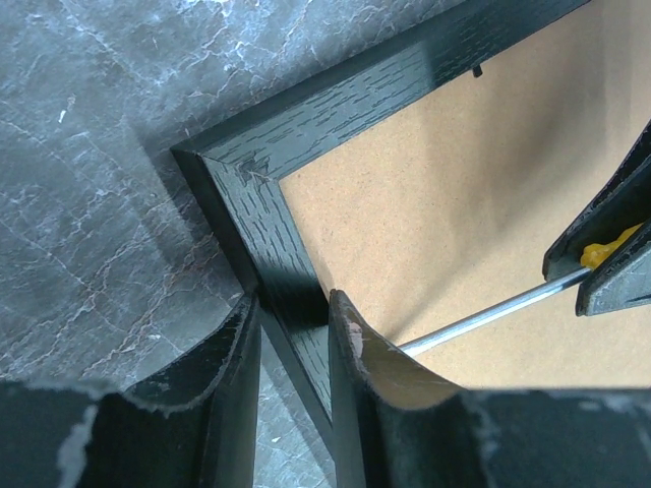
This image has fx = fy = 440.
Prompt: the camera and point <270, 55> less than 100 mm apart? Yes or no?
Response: no

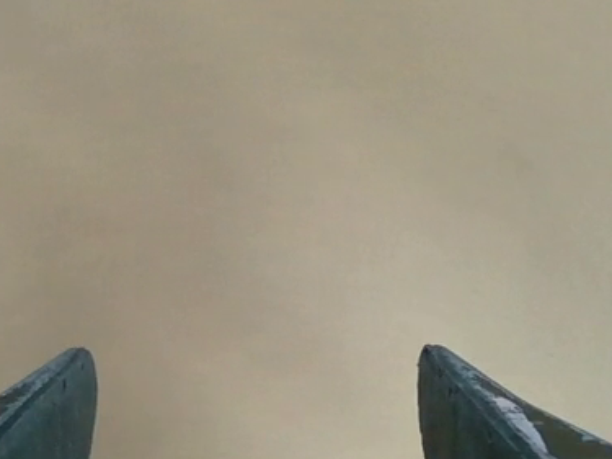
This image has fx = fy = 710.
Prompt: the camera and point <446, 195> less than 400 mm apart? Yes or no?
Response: yes

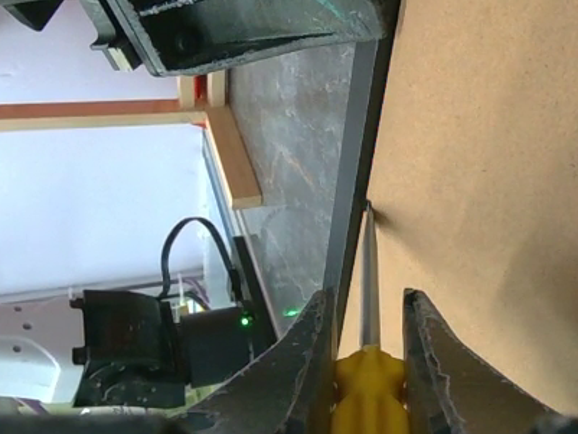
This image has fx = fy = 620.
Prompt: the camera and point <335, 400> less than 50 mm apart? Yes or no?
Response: no

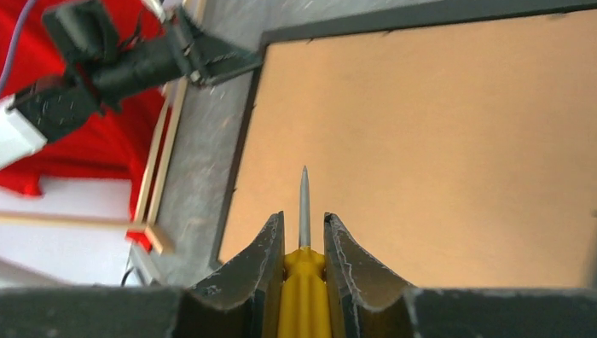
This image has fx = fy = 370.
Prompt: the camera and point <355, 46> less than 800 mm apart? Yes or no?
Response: yes

